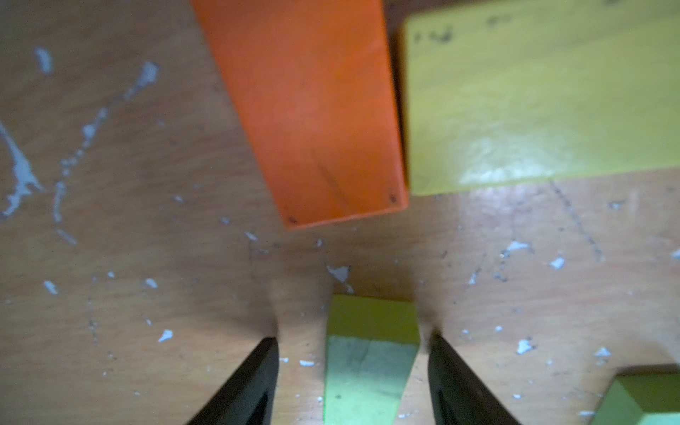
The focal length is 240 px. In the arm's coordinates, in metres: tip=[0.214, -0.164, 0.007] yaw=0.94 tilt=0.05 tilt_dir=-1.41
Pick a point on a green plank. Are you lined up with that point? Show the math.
Green plank: pixel (368, 372)
Spot straight below the gripper: (348, 349)
Error right in the picture: about 0.007 m
Error up in the picture: about 0.011 m, ignoring height (the point only appears below the landing spot because of the viewpoint)
Picture right, in the arm's axes = (cos(yaw), sin(yaw)) = (cos(0.94), sin(0.94)) = (0.590, 0.808)
Picture up, in the arm's axes = (-sin(yaw), cos(yaw)) = (-0.808, 0.590)
Move = error right * picture right + error up * picture up = 0.007 * (0.590, 0.808) + 0.011 * (-0.808, 0.590) = (-0.005, 0.012) m
New position = tip + move = (0.214, -0.164) + (-0.005, 0.012) = (0.209, -0.152) m
Distance to move = sqrt((-0.005)^2 + 0.012^2) = 0.013 m
Lined up (within 0.02 m)? 0.013 < 0.02, so yes
